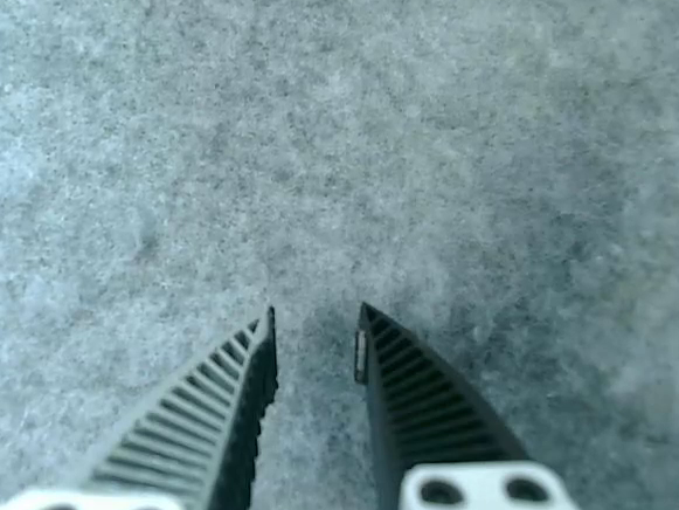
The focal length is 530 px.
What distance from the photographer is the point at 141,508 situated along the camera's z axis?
0.073 metres

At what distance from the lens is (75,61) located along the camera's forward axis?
0.175 meters

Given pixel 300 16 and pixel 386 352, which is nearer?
pixel 386 352

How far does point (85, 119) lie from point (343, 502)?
0.464 ft

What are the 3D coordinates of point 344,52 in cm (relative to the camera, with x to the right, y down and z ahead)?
(0.1, -6.5, 17.1)

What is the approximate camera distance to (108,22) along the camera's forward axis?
17.7 cm

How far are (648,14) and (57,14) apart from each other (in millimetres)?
192

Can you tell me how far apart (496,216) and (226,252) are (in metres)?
0.082

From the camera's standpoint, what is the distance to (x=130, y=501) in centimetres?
7.4

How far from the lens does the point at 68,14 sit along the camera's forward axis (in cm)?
17.8

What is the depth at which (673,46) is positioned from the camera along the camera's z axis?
0.163m

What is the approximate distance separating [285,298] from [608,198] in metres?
0.099

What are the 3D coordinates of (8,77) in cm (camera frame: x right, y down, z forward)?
(-11.0, -5.9, 17.6)

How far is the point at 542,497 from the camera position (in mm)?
75

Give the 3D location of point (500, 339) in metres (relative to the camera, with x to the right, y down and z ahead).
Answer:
(0.046, 0.024, 0.151)

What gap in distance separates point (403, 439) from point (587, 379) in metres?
0.080

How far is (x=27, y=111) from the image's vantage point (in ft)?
0.568

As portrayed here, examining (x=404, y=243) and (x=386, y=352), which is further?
(x=404, y=243)

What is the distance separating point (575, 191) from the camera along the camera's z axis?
157mm

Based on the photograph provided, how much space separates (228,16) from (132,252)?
0.272ft

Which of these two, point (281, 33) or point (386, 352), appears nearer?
point (386, 352)
